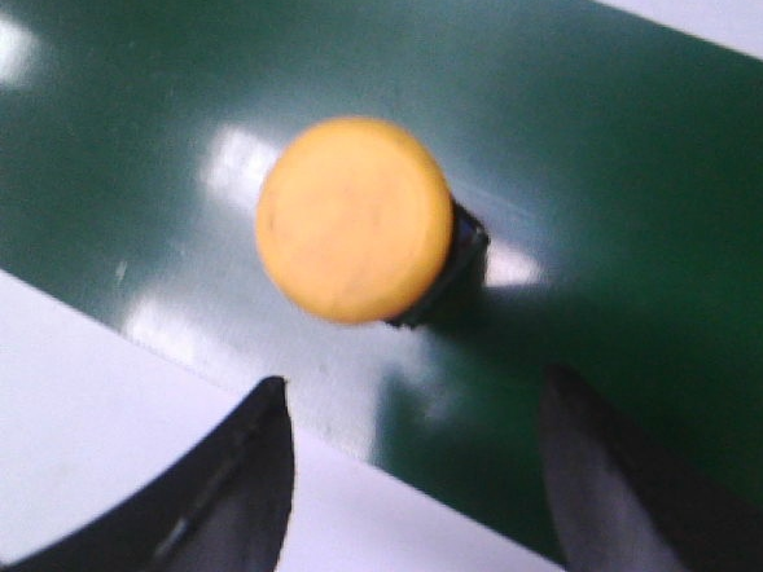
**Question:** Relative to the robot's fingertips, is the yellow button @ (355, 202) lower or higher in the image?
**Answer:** Higher.

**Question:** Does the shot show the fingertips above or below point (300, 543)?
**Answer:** Above.

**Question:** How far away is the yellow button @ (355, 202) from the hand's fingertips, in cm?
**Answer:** 4cm.

